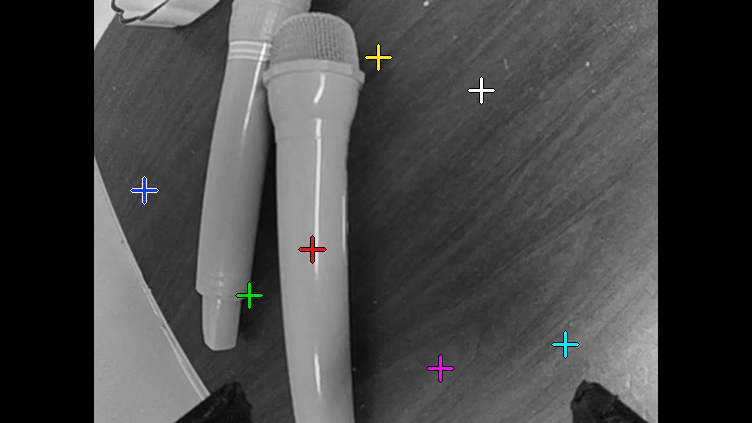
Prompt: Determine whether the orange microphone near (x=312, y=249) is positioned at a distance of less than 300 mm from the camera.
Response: yes

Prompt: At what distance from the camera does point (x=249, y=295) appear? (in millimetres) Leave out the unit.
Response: 237

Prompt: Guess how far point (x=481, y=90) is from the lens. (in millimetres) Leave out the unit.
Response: 186

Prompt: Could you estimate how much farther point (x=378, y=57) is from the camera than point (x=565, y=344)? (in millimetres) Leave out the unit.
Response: 43

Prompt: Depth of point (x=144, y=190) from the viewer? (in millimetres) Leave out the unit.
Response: 286

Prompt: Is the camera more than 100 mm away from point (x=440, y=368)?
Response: yes

